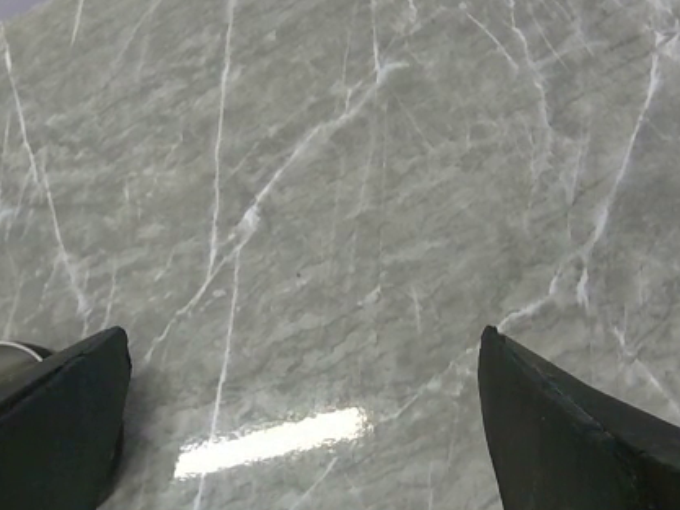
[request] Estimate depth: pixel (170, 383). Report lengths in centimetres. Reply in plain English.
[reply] Maybe 42.1 centimeters.
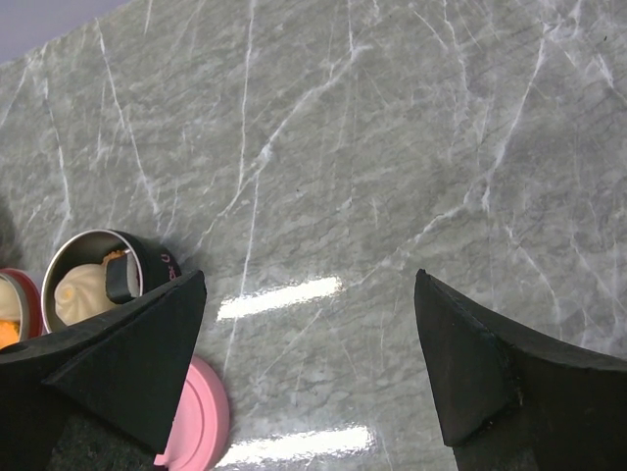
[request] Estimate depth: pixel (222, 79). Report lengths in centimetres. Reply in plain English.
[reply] Maybe 43.0 centimeters.
